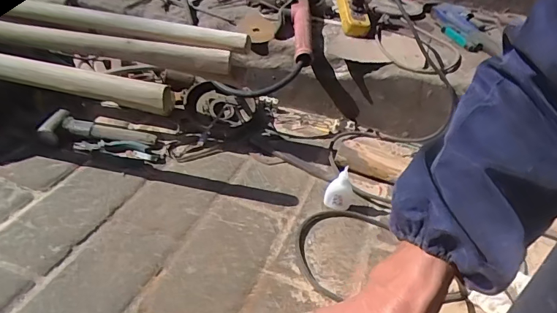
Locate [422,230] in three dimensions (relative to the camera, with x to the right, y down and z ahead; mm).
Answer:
(111, 57, 313)

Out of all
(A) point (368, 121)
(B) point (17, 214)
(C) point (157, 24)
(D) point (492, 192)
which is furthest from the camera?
(A) point (368, 121)

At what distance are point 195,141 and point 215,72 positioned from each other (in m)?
0.179

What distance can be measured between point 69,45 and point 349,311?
25.75 inches

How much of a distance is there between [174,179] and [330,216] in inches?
10.96

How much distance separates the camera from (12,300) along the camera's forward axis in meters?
0.503

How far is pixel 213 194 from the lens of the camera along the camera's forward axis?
69.6 cm

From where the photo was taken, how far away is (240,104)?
907 millimetres

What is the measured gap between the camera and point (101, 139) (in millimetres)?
769

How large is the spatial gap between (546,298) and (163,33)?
2.167 feet

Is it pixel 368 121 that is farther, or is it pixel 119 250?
pixel 368 121

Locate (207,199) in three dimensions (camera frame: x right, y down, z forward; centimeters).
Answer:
(-12.0, 7.2, 68.3)

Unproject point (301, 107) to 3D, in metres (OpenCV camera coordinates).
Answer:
(0.053, -0.114, 0.937)

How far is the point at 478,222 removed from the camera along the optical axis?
31.1 cm

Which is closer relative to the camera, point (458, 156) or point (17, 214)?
point (458, 156)

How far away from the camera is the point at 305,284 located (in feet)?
1.835

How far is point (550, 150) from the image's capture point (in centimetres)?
30.7

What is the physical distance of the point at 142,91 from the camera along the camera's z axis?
1.905ft

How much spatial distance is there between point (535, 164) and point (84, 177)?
0.658 meters

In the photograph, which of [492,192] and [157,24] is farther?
[157,24]

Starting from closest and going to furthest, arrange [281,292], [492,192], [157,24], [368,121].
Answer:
1. [492,192]
2. [281,292]
3. [157,24]
4. [368,121]

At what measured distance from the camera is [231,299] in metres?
0.529

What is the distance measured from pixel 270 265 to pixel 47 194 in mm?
382
